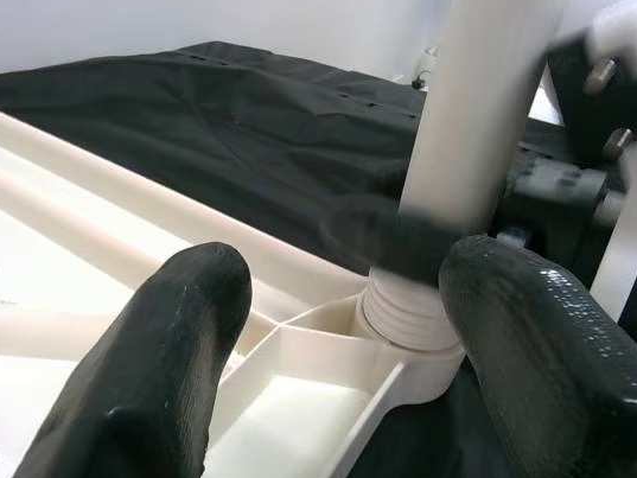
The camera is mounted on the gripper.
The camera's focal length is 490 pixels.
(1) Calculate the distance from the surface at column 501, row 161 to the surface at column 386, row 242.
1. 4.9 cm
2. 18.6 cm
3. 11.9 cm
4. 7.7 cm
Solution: 1. 4.9 cm
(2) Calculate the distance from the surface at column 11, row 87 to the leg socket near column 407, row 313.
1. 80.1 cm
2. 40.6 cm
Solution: 2. 40.6 cm
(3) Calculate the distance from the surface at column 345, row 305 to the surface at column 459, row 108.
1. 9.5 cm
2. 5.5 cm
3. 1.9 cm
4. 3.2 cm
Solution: 1. 9.5 cm
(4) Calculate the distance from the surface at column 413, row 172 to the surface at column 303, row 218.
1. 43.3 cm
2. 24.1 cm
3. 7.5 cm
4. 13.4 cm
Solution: 4. 13.4 cm
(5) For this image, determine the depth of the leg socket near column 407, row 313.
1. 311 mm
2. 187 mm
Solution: 2. 187 mm
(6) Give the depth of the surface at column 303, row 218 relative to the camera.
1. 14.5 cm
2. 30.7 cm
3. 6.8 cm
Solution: 2. 30.7 cm
